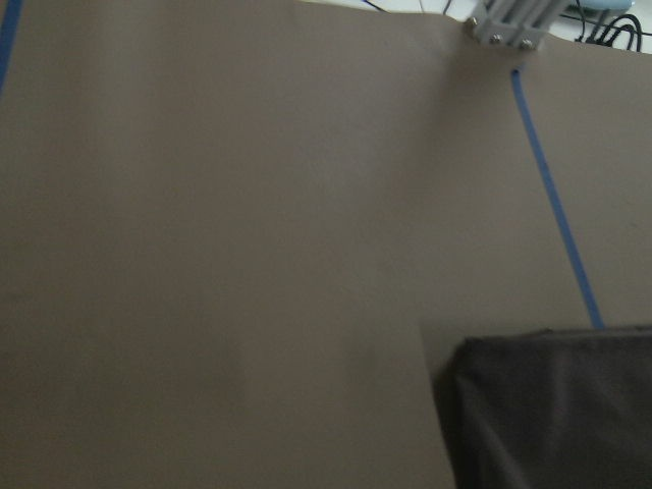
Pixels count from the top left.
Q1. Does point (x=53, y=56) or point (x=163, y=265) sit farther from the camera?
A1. point (x=53, y=56)

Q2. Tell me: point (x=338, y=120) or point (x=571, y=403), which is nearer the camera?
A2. point (x=571, y=403)

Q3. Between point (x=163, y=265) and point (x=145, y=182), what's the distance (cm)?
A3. 5.6

